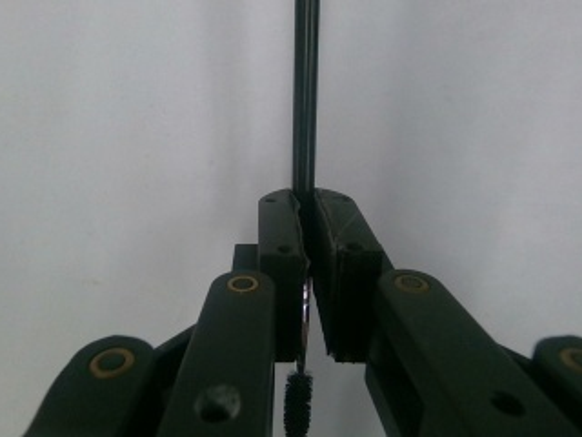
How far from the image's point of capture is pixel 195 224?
0.131 m

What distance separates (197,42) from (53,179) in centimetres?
6.5

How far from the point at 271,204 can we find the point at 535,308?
110mm

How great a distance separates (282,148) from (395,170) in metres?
0.039

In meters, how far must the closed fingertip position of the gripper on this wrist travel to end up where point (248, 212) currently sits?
0.026

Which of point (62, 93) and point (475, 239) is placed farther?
point (475, 239)

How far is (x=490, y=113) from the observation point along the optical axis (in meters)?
0.137

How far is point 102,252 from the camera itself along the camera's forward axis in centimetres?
12.9

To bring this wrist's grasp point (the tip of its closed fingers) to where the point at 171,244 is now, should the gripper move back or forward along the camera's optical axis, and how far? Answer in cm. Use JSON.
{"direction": "forward", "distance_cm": 1.9}

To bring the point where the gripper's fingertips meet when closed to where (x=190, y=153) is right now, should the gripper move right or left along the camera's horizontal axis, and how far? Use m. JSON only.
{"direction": "left", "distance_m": 0.035}

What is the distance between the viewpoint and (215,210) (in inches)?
5.16

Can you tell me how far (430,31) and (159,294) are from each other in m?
0.125

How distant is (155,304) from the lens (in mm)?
133

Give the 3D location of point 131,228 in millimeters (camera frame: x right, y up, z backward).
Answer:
(-53, -3, -129)

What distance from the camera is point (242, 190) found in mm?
131

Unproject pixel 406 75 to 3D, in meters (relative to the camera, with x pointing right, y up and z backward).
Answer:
(0.038, 0.047, -0.132)

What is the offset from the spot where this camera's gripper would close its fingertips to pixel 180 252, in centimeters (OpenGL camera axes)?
(-3.9, -0.9, -2.0)

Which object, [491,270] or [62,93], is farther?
[491,270]

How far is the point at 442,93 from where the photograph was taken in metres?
0.134

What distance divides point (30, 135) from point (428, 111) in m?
0.131

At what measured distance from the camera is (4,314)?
12.8 centimetres

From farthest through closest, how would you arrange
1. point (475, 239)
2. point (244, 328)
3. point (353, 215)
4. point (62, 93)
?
1. point (475, 239)
2. point (62, 93)
3. point (353, 215)
4. point (244, 328)

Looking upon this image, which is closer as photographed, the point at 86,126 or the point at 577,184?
the point at 86,126

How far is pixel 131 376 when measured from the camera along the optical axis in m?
0.055

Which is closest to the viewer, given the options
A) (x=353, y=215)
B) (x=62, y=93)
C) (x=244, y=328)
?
(x=244, y=328)

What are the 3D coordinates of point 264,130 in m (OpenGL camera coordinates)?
(-0.009, 0.029, -0.129)

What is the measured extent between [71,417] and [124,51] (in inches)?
4.35
